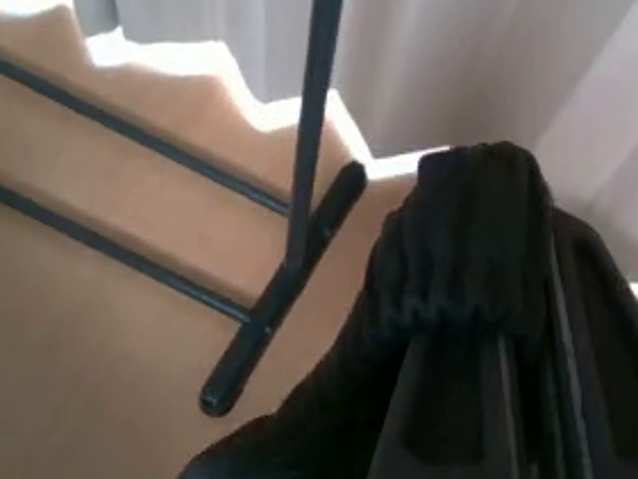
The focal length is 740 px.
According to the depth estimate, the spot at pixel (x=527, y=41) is 83.8 cm from the camera.
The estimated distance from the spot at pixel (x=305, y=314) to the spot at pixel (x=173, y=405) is 19.9 cm.
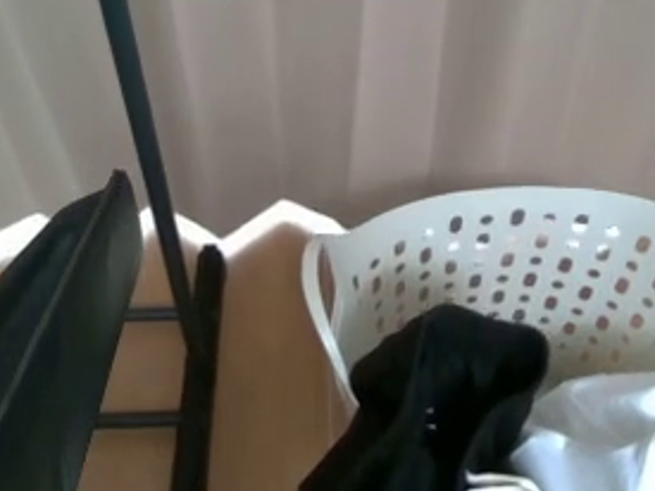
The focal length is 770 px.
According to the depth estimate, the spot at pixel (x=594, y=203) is 82.8 cm from the camera.
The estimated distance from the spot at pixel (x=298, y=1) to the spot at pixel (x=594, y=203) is 41.8 cm.
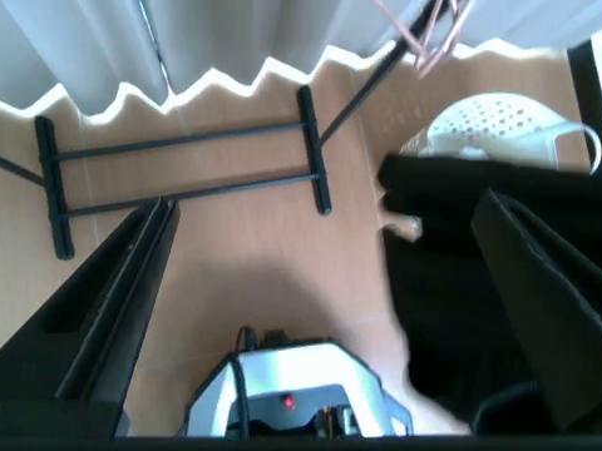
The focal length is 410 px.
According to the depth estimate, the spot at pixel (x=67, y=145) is 115.5 cm from the camera.
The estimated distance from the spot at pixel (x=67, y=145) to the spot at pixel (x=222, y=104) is 46.1 cm.
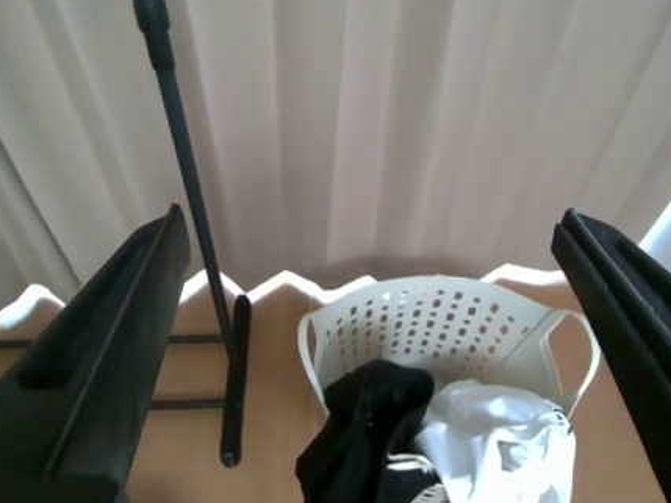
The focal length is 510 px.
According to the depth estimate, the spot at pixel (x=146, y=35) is 55.8 cm from the camera.
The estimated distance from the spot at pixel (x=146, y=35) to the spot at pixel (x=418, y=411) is 58.1 cm.
